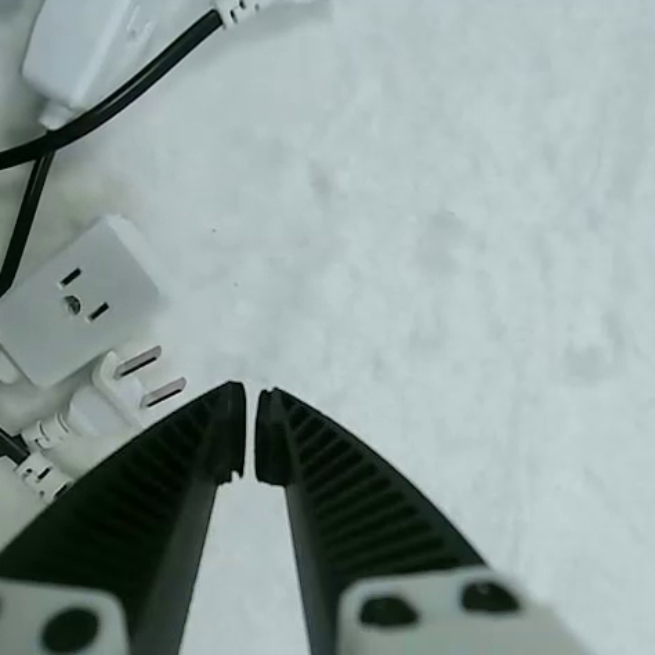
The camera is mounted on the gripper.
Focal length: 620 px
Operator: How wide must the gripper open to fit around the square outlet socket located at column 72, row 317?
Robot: 0.030 m.
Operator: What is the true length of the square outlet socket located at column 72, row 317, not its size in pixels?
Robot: 0.049 m.
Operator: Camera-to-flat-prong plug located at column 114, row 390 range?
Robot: 0.180 m.
